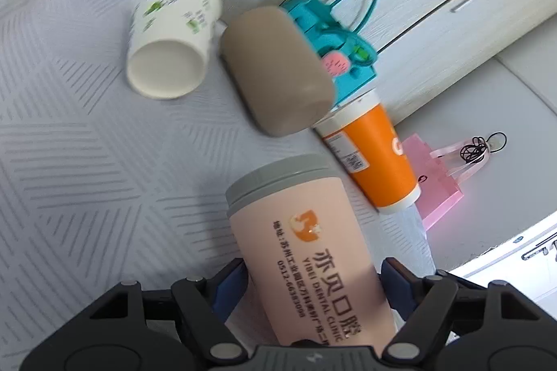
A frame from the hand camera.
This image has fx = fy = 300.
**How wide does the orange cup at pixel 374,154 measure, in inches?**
3 inches.

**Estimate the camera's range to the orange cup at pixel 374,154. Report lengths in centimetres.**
32 centimetres.

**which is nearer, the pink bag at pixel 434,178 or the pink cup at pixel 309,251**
The pink cup.

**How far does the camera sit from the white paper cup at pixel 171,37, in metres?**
0.14 metres.

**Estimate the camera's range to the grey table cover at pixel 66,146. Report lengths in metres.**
0.11 metres.

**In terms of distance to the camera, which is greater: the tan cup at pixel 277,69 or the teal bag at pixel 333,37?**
The teal bag.

